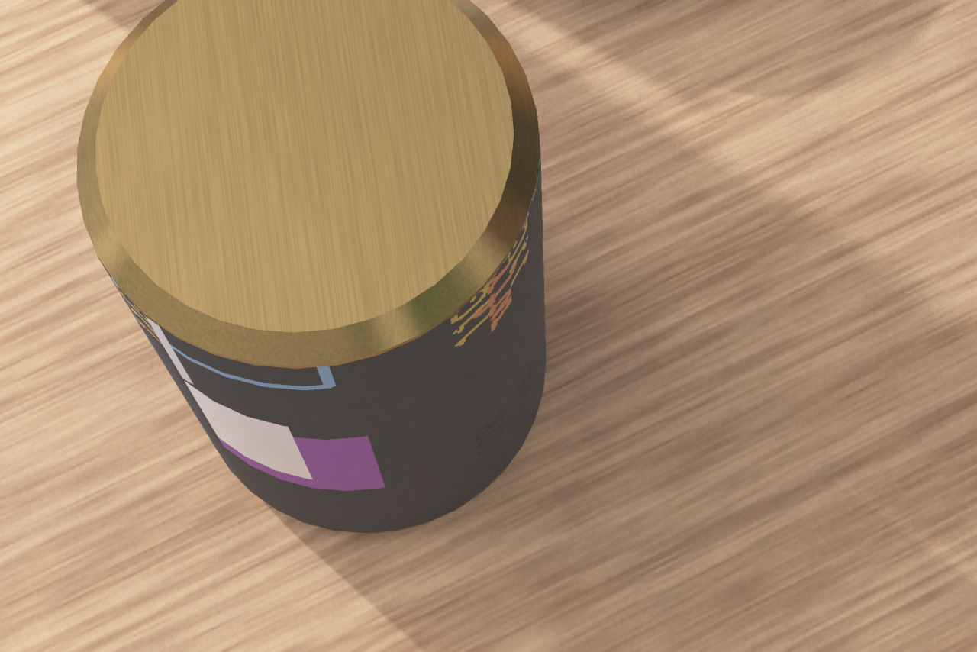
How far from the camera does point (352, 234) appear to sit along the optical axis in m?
0.275

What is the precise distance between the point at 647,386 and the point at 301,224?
0.125 metres

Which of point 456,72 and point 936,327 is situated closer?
point 456,72

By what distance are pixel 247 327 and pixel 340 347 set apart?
0.014m

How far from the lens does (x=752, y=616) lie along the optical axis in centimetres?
36.2

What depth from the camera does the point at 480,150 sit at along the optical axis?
279mm

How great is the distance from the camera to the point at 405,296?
0.888 ft

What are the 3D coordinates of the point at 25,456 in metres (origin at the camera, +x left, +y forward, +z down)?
(0.098, 0.380, 0.028)

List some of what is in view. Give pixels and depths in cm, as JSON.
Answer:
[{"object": "can", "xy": [330, 243], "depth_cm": 27.4}]

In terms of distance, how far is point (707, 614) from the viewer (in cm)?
36.2

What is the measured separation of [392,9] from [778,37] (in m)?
0.146

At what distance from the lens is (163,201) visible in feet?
0.912

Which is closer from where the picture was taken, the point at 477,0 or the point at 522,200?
the point at 522,200

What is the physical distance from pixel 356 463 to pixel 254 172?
65mm

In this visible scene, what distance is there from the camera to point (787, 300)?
1.265 feet

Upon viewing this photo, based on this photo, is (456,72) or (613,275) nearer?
(456,72)

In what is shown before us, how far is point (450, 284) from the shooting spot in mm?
272

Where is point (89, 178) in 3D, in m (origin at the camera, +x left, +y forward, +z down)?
(0.063, 0.281, -0.023)
